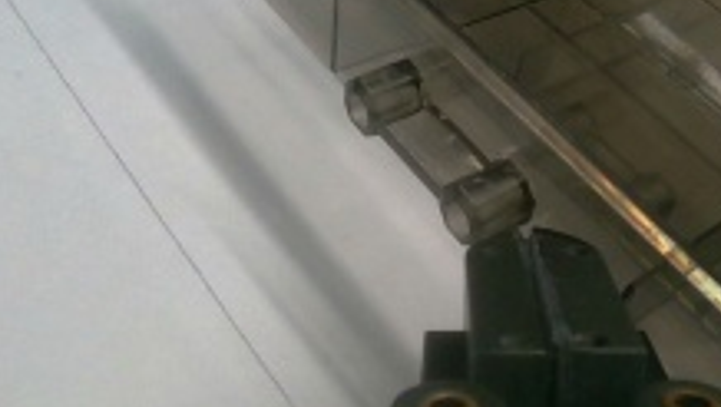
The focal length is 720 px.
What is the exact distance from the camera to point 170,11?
20.9 cm

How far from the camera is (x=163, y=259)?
15.7cm

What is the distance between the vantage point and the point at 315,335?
14.6 centimetres

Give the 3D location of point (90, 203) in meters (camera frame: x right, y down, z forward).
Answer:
(-0.057, 0.000, 0.166)

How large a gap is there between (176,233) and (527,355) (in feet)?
0.345

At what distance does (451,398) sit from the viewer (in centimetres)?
6.8

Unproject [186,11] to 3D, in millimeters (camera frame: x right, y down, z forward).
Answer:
(-46, -52, 210)

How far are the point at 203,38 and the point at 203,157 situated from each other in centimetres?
4.3

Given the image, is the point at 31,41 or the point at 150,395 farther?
the point at 31,41

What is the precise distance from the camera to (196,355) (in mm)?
143

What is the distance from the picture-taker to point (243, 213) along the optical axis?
0.166 meters

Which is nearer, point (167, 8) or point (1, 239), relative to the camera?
point (1, 239)

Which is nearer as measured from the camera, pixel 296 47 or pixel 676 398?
pixel 676 398

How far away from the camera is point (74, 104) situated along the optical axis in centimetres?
18.5

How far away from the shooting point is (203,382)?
0.140 meters

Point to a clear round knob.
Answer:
(484, 203)

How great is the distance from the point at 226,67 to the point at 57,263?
0.068 metres
